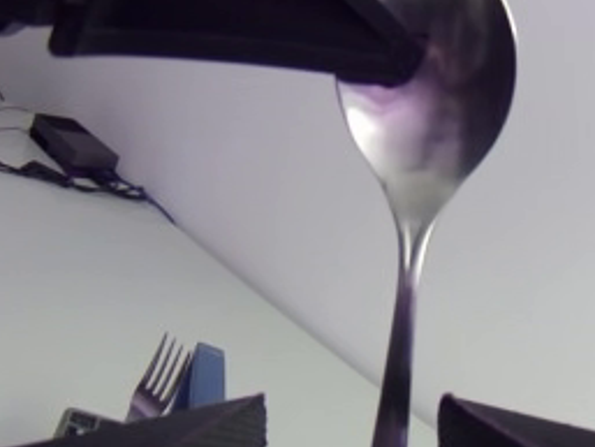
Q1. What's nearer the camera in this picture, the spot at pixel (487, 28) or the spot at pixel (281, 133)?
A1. the spot at pixel (487, 28)

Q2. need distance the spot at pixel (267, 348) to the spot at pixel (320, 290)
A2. 0.148 meters

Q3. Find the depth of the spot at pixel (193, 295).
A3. 0.798 meters

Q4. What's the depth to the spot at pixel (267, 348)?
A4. 0.746 meters

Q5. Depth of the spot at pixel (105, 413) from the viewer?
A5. 0.481 meters

